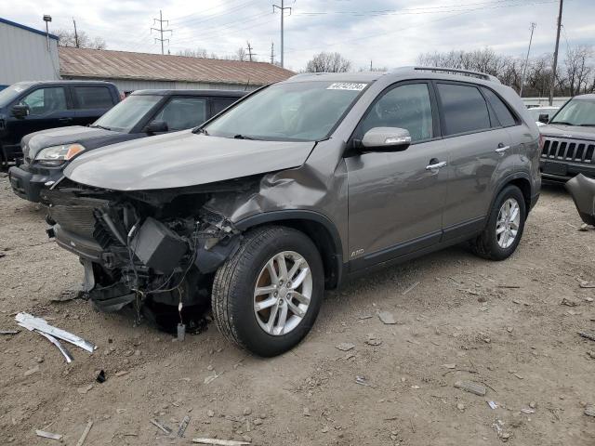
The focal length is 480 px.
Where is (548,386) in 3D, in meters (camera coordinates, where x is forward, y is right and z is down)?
(2.89, 1.50, 0.98)

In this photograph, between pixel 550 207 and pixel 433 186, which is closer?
pixel 433 186

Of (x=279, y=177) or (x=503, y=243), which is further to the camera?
(x=503, y=243)

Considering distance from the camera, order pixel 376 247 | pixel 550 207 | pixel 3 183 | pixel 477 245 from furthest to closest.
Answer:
pixel 3 183, pixel 550 207, pixel 477 245, pixel 376 247

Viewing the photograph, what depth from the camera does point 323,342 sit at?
336cm

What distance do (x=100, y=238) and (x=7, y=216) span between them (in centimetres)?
481

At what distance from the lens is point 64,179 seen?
3221mm

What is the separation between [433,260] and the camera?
504cm

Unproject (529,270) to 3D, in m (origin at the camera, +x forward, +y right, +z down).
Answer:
(4.83, 2.31, 0.48)

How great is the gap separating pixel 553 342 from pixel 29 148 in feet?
21.0

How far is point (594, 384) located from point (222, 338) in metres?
2.36

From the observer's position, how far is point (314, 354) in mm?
3199

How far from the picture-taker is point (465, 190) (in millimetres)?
4293

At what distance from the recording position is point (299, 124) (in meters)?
3.59

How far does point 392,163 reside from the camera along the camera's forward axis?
3.60 meters

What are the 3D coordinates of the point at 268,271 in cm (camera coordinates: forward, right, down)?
(303, -18, 31)

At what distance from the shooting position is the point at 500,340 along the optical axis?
344cm

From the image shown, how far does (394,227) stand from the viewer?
370 centimetres

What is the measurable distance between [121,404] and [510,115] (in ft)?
14.7

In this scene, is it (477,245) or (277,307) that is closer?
(277,307)

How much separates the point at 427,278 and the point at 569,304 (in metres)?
1.18

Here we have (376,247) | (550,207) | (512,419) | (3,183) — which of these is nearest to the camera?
(512,419)

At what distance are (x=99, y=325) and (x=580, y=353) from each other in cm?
340
